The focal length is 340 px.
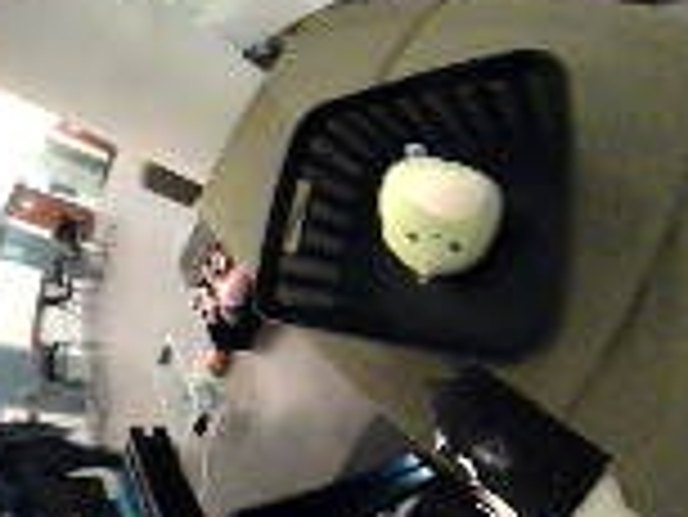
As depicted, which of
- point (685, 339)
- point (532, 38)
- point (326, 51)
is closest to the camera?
point (685, 339)

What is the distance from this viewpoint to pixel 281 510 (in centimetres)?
28.2

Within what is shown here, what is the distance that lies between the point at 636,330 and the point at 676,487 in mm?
175

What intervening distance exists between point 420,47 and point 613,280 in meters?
0.578

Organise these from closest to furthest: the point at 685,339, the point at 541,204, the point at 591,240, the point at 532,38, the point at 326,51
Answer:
the point at 685,339 → the point at 591,240 → the point at 541,204 → the point at 532,38 → the point at 326,51

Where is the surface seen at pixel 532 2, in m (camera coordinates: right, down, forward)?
(0.307, -0.483, 0.462)

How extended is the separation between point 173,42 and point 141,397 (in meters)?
2.458

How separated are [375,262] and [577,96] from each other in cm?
38.0

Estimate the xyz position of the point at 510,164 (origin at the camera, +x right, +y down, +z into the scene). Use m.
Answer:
(0.211, -0.128, 0.397)

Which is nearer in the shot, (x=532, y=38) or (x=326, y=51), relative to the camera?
(x=532, y=38)

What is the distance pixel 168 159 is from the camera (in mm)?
1306

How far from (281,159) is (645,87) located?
2.407 feet

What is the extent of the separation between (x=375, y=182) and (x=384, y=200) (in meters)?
0.190

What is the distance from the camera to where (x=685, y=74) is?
0.849 ft

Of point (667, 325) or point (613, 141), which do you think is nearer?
point (667, 325)

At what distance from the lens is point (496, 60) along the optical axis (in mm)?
292

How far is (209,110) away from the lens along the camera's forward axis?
1.308 m

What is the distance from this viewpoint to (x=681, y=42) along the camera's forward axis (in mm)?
266

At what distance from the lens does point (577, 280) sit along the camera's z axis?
0.309 metres

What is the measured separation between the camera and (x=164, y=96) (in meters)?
1.178

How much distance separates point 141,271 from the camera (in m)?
3.099

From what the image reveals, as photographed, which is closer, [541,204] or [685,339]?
[685,339]

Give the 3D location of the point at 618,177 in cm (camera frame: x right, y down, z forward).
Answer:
(31.0, -10.3, 30.3)
